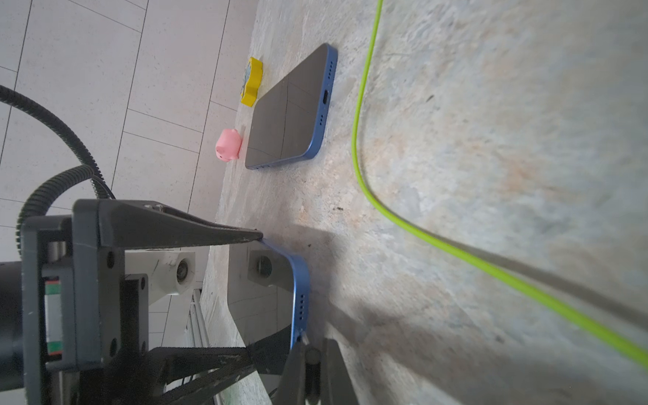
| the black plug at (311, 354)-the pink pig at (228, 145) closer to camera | the black plug |
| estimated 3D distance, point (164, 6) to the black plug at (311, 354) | 0.576m |
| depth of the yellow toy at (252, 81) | 0.326m |
